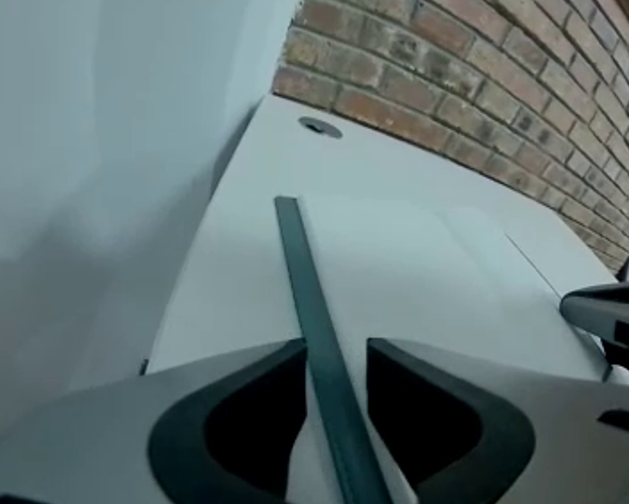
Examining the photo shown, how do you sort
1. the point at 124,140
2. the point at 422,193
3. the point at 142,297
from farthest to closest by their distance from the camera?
the point at 142,297
the point at 422,193
the point at 124,140

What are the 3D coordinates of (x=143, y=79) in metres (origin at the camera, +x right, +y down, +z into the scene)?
(-0.167, -0.158, 0.205)

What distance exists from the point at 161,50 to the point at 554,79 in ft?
2.265

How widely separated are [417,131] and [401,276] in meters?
0.392

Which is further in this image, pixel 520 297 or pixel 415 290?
pixel 520 297

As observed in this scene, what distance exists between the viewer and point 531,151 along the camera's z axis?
1.600 feet

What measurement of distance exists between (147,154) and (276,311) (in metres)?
0.247

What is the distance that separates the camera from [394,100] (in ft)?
1.365

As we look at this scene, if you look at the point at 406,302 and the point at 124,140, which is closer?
the point at 406,302

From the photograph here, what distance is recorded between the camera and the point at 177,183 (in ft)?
0.958

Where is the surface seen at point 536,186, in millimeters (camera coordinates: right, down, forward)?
(579, -156, 561)

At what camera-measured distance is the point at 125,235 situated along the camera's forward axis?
33.0 centimetres

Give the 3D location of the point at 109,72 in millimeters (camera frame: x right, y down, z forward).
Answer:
(-200, -163, 192)

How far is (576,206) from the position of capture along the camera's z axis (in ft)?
2.033

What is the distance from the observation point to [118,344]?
0.472m

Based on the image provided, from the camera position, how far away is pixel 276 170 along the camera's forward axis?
0.230 meters

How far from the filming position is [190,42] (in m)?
0.188

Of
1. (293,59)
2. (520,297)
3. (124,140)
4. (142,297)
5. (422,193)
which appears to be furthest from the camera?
(142,297)

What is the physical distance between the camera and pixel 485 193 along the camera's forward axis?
0.427m

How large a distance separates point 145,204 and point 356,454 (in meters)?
0.334

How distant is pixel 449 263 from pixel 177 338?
0.662ft

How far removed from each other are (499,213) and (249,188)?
1.269ft

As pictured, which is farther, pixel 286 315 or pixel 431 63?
pixel 431 63
